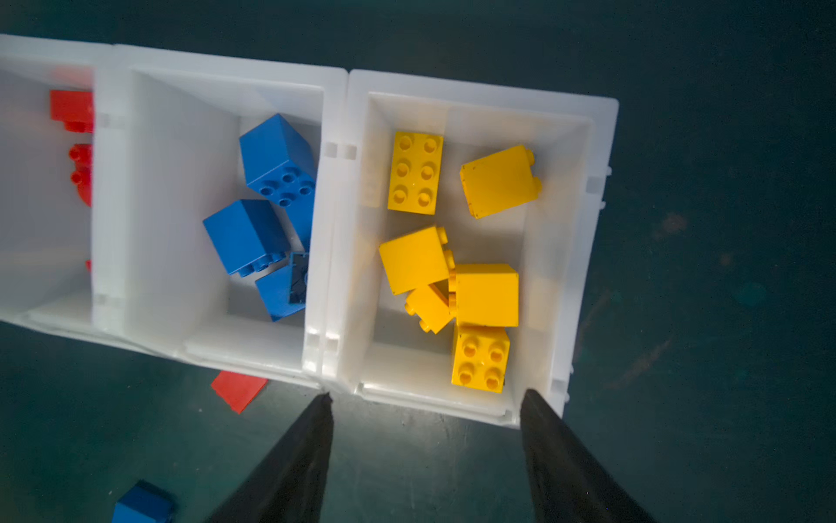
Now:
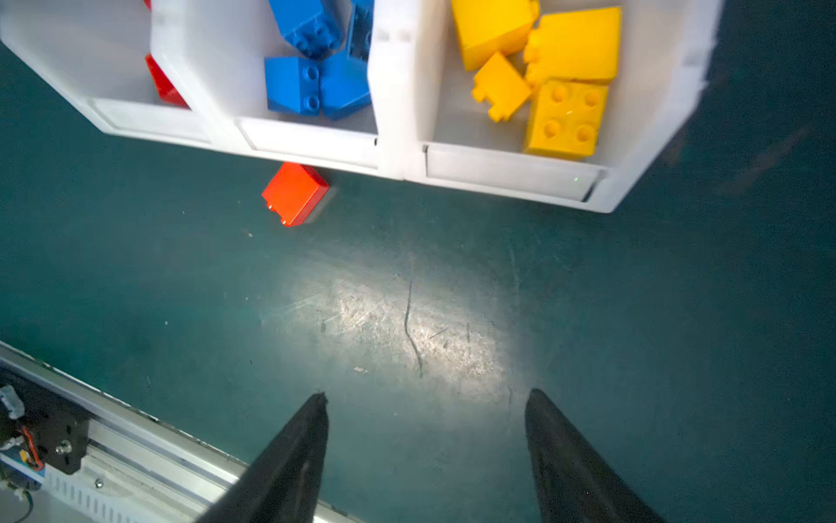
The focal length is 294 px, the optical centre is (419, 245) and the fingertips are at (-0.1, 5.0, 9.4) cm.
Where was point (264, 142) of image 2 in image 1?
[207, 356]
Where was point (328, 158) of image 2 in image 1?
[268, 370]
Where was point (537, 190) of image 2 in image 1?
[461, 409]
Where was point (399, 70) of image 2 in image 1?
[328, 367]
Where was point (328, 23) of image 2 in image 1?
[274, 250]
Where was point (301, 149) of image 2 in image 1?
[242, 362]
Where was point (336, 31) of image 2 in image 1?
[281, 252]
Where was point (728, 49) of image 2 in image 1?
[605, 277]
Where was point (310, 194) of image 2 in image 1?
[253, 389]
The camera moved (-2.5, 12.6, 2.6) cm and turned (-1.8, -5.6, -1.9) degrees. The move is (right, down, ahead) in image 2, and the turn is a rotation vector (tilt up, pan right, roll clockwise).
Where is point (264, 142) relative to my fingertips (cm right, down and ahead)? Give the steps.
In image 1: (207, 356)
Lens distortion: small
Without the rotation = (207, 356) rotated by (1.8, 5.6, 1.9) degrees = (247, 333)
Shift in y = 333 - 142 = 191 px
Pixels from centre = 333 - 245 = 88 px
Depth = (focal length * move down - pixels from centre * move ahead) / shift = (294 * 12.6 - 88 * 2.6) / 191 = (3704.4 - 228.8) / 191 = 3475.6 / 191 = 18.2 cm
Right of the camera ~ -9.6 cm
Down from the camera ~ -6.0 cm
From the fingertips = (right, down, depth) - fingertips = (-9.6, -6.0, 18.2) - (-0.1, 5.0, 9.4) = (-9.5, -11.0, 8.8) cm
If I closed now, would that point be between the fingertips? no
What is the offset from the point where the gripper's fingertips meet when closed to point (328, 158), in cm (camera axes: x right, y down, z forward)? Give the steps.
In image 1: (268, 370)
Lens distortion: small
Without the rotation = (268, 370) rotated by (1.8, 5.6, 1.9) degrees = (301, 350)
Shift in y = 350 - 158 = 192 px
Pixels from centre = 350 - 245 = 105 px
Depth = (focal length * move down - pixels from centre * move ahead) / shift = (294 * 12.6 - 105 * 2.6) / 192 = (3704.4 - 273) / 192 = 3431.4 / 192 = 17.9 cm
Right of the camera ~ -5.5 cm
Down from the camera ~ -4.9 cm
From the fingertips = (right, down, depth) - fingertips = (-5.5, -4.9, 17.9) - (-0.1, 5.0, 9.4) = (-5.4, -9.9, 8.5) cm
If I closed now, would that point be between the fingertips? no
